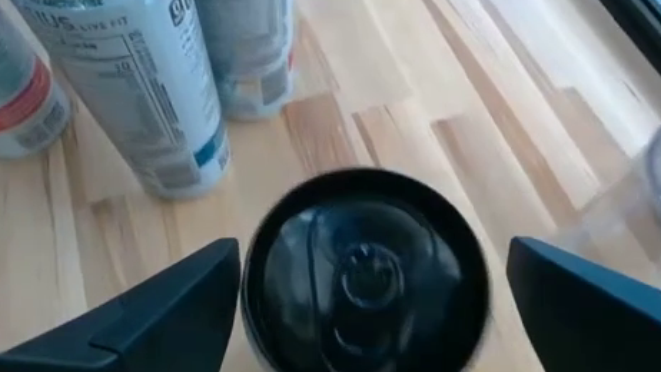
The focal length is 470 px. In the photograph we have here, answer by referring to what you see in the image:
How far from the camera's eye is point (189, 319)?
0.256 ft

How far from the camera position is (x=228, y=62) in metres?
0.244

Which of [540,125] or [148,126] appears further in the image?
[540,125]

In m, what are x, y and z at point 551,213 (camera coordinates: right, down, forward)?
(0.137, 0.017, 0.285)

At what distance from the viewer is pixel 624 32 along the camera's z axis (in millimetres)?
353

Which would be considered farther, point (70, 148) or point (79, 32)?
point (70, 148)

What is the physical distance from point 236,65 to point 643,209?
26.3cm

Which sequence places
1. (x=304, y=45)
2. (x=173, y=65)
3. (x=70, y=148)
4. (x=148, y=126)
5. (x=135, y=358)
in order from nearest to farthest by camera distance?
1. (x=135, y=358)
2. (x=173, y=65)
3. (x=148, y=126)
4. (x=70, y=148)
5. (x=304, y=45)

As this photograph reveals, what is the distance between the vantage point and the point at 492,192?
28.9 centimetres

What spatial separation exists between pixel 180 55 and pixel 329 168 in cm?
13.2

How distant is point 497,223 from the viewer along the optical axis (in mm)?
280

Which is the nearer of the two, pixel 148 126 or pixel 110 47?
pixel 110 47

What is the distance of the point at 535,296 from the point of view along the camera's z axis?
94 mm

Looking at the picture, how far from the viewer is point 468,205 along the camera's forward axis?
0.284m

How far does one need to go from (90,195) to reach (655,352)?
0.277 metres

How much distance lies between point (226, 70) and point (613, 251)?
0.249m

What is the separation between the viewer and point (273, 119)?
0.300m

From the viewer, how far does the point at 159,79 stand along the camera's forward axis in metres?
0.177

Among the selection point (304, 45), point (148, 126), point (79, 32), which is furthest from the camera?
point (304, 45)

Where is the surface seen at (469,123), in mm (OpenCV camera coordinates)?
(94, -42, 309)

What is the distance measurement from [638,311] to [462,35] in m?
0.307

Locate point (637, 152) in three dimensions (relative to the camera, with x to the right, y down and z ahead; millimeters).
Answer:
(207, -23, 308)

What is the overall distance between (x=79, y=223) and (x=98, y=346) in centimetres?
23.2
